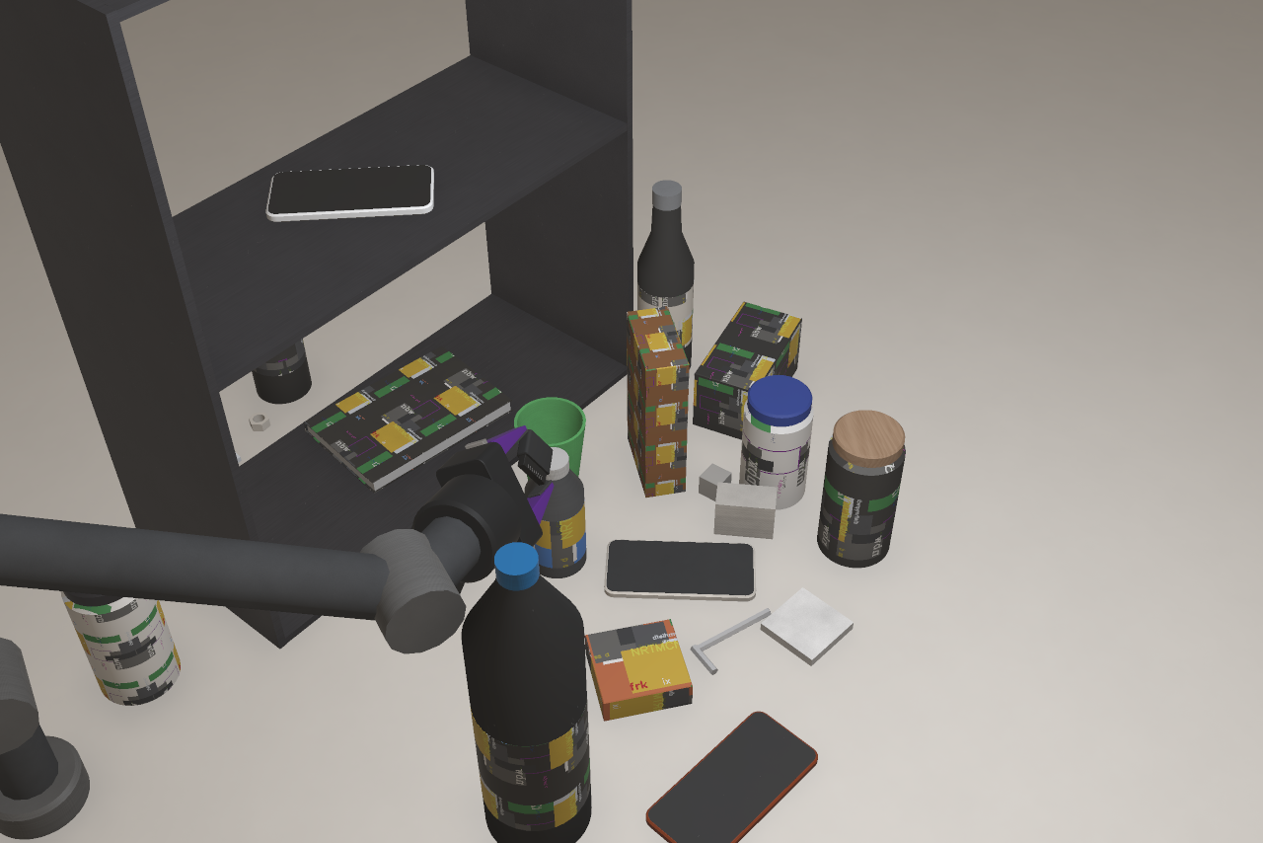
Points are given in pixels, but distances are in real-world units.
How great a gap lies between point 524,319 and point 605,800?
2.083 ft

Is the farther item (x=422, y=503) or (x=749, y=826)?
(x=422, y=503)

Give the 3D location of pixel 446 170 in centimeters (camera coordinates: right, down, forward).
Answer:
(-17.0, -23.0, 131.2)

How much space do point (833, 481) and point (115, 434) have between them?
65.0 centimetres

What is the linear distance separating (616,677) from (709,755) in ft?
0.348

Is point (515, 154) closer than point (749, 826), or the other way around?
point (749, 826)

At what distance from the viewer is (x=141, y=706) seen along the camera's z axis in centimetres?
126.1

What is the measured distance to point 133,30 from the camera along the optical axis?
2.173m

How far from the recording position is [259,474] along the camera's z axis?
4.793 feet

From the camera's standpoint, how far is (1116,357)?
160.1 centimetres

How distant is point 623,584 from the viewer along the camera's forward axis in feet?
4.429

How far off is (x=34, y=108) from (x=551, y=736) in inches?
23.05

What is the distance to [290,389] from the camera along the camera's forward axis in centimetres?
154.1

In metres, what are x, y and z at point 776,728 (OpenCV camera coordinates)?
(0.124, 0.264, 1.230)

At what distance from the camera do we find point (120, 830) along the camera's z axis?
3.840ft

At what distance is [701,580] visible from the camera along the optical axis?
135.3 cm

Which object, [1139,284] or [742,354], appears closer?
[742,354]
